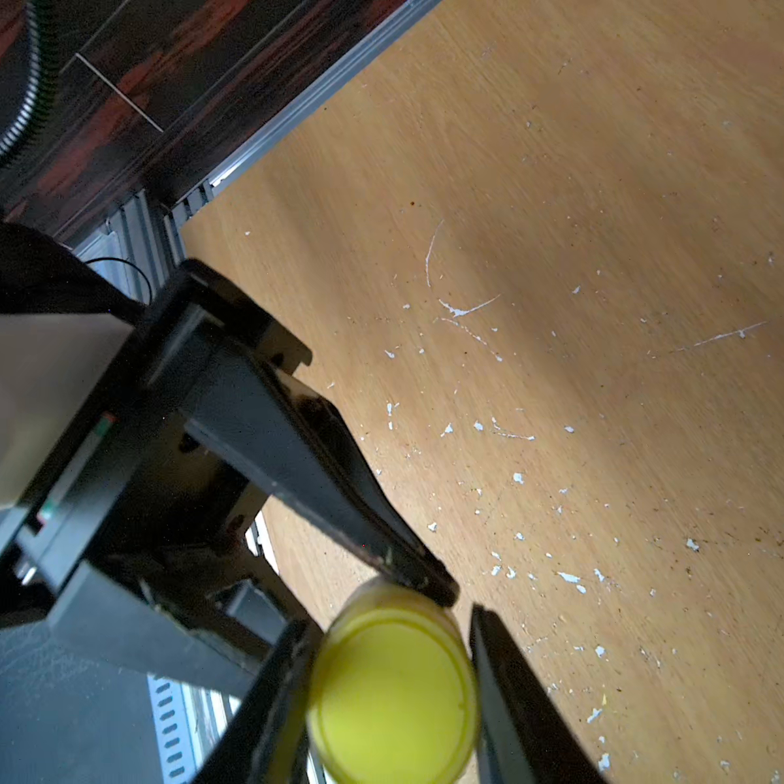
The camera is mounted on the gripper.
Compared with the fingertips, the yellow lid at (x=391, y=706) sits off to the side by 0.2 cm right.
